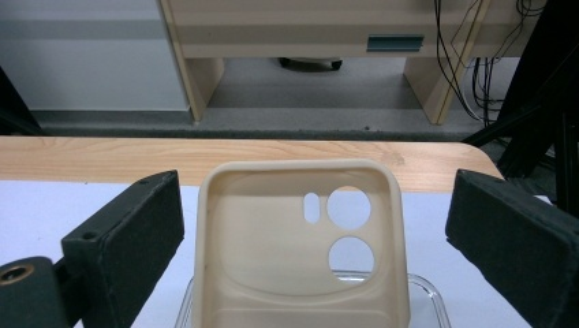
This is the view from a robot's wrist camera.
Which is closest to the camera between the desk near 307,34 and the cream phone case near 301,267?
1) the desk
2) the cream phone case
2)
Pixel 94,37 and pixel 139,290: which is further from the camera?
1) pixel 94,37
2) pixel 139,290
1)
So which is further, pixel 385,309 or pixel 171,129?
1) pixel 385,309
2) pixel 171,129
2)
